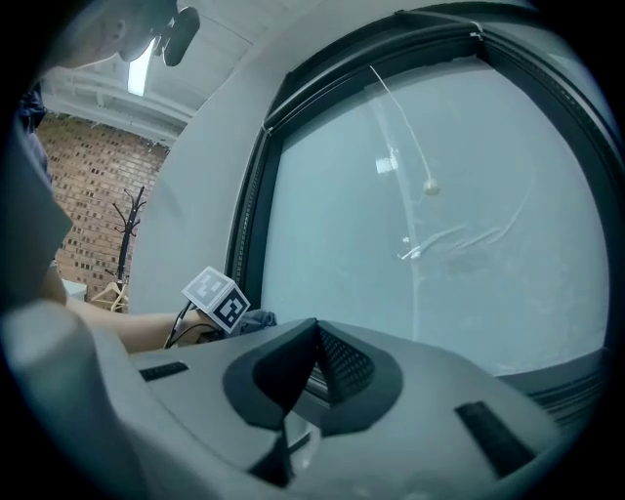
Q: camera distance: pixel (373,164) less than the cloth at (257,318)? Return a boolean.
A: True
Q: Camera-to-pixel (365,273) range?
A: 9.6 inches
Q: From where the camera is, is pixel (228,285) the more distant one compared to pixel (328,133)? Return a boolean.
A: False
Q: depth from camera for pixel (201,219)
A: 15.2 inches
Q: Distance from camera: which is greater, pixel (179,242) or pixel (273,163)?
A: Pixel (273,163)
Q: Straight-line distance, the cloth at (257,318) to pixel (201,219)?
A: 13.4 inches
